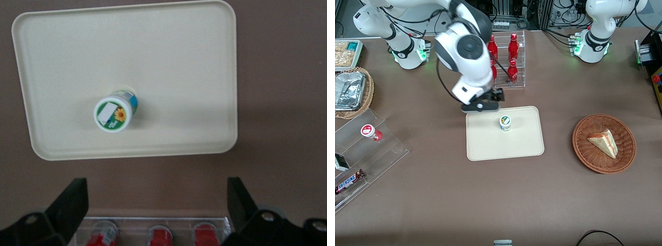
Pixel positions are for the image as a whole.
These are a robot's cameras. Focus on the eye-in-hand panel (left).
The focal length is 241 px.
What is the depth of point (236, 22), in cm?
41.0
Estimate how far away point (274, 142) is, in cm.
44.9
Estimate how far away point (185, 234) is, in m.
0.482
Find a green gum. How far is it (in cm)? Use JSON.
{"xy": [117, 112], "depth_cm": 35.4}
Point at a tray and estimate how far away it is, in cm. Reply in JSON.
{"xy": [177, 52], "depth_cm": 41.9}
